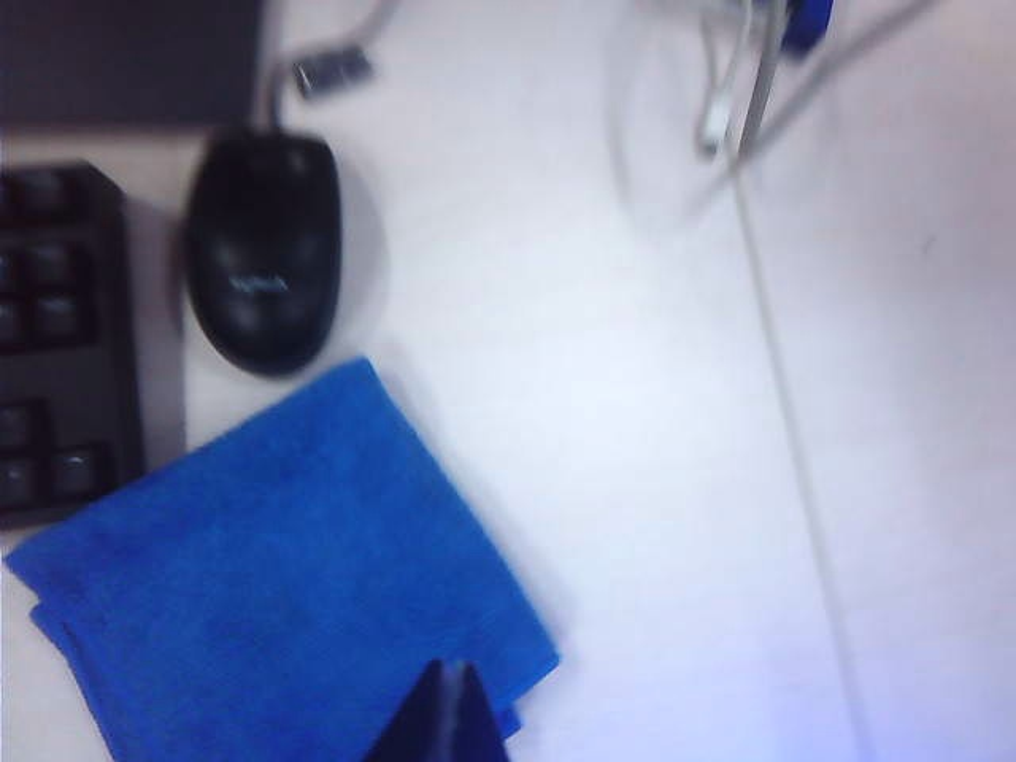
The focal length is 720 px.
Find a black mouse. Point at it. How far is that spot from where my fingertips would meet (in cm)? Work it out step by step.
Where the fingertips would meet: at (451, 671), depth ≈ 9.5 cm
Black mouse: at (265, 248), depth ≈ 28.4 cm
Ahead = object depth - fingertip depth = 28.4 - 9.5 = 18.9 cm
Right of the fingertips ≈ -9.1 cm
Down from the fingertips ≈ -9.1 cm
Straight-line distance = √(ahead² + right² + down²) = √(18.9² + (-9.1)² + (-9.1)²) = 22.9 cm
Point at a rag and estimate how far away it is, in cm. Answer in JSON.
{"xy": [278, 580], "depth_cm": 27.4}
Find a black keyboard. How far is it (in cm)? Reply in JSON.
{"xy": [62, 340], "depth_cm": 26.5}
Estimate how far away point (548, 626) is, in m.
0.298
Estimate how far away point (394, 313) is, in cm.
32.1
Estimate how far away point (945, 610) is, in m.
0.325
